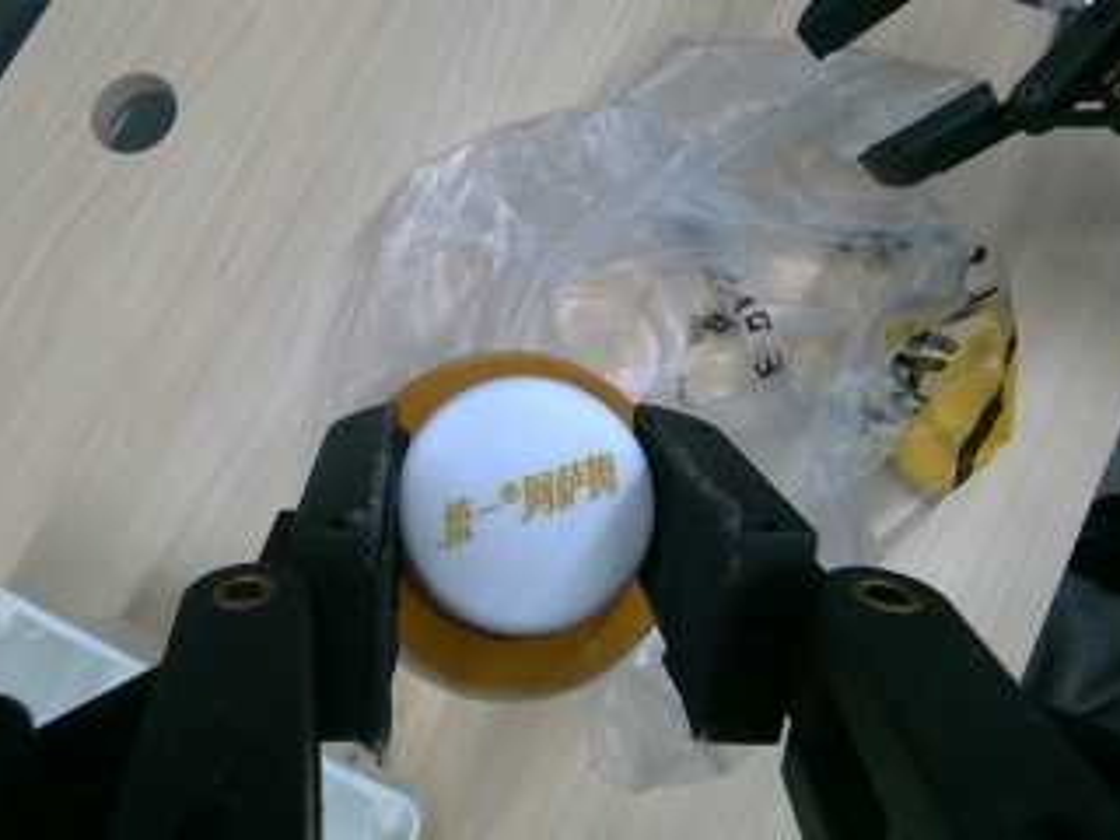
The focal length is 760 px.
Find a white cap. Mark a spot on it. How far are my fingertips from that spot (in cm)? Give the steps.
Where the fingertips would meet: pixel (516, 470), depth ~ 11.4 cm
White cap: pixel (526, 481), depth ~ 9.1 cm
Forward = object depth - fingertip depth = 9.1 - 11.4 = -2.3 cm
Right of the fingertips ~ -0.1 cm
Down from the fingertips ~ 0.0 cm
Straight-line distance = sqrt(forward**2 + right**2 + down**2) = sqrt((-2.3)**2 + (-0.1)**2 + 0.0**2) = 2.3 cm
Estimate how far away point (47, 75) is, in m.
0.426
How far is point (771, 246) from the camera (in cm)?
35.7
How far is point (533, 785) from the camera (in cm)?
33.9
